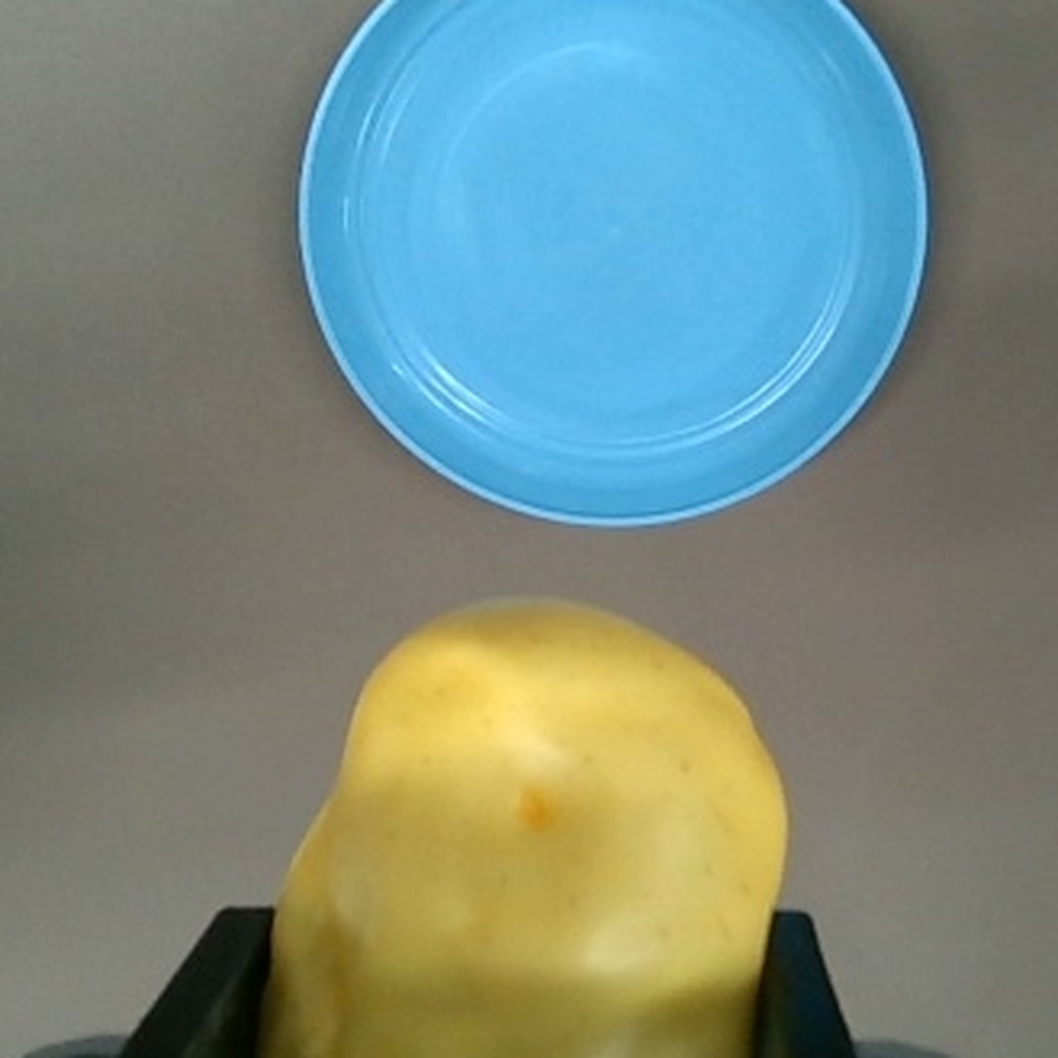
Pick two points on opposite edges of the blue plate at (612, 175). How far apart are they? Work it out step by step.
Real size: about 19.7 cm
Edges: (300, 213), (924, 213)
Size in the image = 924 - 300 = 624 px
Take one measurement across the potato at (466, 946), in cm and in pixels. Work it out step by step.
Real size: about 5.4 cm
Edges: (278, 923), (757, 983)
Size in the image = sqrt((757 - 278)^2 + (983 - 923)^2) = 483 px
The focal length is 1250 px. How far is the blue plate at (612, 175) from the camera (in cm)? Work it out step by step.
Depth = focal length * real size / size in the image = 1250 * 19.7 / 624 = 39.5 cm
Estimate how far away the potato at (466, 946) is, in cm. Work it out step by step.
Depth = focal length * real size / size in the image = 1250 * 5.4 / 483 = 14.0 cm
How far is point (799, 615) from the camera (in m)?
0.477
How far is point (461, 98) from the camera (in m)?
0.394
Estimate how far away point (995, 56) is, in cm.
38.6
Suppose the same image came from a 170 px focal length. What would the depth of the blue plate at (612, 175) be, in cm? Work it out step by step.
Depth = focal length * real size / size in the image = 170 * 19.7 / 624 = 5.4 cm
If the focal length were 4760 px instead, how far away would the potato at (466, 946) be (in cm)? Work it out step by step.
Depth = focal length * real size / size in the image = 4760 * 5.4 / 483 = 53.2 cm
